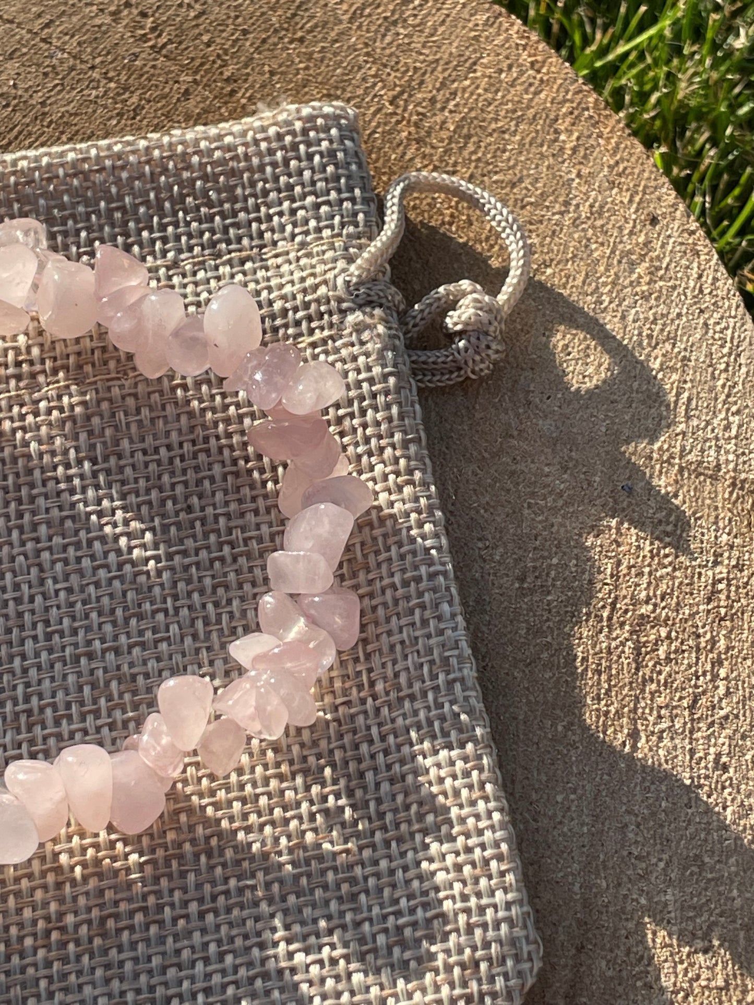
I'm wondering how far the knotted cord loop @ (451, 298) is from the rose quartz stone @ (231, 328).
2.8cm
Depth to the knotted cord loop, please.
19.2cm
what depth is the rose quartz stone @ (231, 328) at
18.3cm
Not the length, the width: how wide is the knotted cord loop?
2.2cm
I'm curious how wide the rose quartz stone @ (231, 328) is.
0.7cm
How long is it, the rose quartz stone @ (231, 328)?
1.1cm
